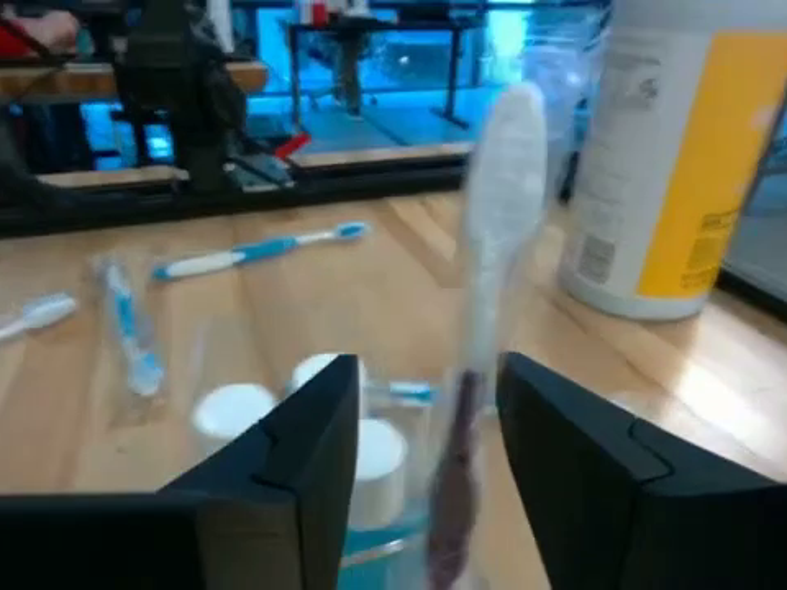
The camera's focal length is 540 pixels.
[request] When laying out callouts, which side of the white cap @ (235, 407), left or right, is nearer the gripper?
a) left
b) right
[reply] b
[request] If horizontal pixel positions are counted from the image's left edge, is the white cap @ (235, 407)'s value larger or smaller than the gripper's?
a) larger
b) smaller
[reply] b
